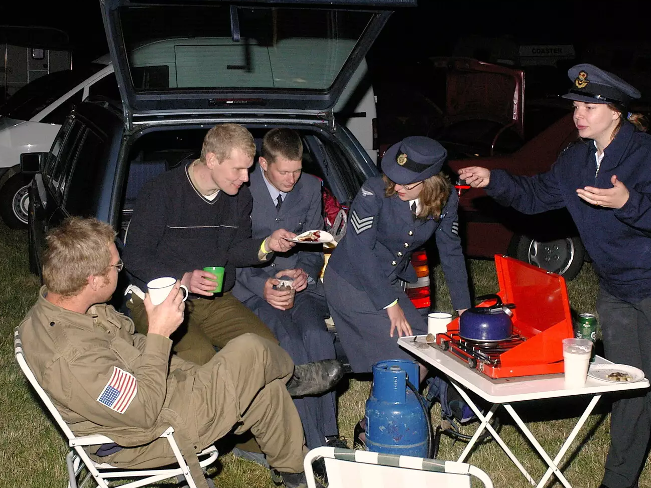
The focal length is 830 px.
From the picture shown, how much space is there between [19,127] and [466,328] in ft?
25.4

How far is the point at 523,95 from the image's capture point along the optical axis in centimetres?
789

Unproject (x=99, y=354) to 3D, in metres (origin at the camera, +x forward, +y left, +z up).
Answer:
(3.01, 0.81, -0.40)

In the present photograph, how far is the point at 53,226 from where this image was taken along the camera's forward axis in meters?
5.11

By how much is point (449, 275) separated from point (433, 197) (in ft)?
1.65

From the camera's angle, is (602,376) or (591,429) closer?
(602,376)

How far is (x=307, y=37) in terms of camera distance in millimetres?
4267

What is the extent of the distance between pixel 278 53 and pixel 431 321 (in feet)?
5.44

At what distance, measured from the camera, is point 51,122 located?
31.8 ft

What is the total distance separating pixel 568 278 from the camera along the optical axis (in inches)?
299

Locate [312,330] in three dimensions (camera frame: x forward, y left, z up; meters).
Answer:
(4.27, 0.07, -0.44)

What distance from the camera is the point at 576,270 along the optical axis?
7582 mm

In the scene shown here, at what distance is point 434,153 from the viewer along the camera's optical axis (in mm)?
3929

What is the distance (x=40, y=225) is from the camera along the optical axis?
5877mm

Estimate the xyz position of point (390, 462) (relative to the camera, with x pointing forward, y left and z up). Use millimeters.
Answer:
(2354, -185, -618)

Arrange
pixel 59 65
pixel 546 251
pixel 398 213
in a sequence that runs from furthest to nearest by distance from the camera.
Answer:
pixel 59 65, pixel 546 251, pixel 398 213

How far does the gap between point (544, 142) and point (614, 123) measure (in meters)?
3.81

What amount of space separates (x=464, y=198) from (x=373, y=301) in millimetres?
3301

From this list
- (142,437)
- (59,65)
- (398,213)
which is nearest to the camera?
(142,437)

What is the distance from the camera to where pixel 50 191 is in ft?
18.7

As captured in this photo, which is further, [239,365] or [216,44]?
[216,44]

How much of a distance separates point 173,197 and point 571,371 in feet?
7.24

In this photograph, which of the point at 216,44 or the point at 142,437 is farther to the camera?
the point at 216,44
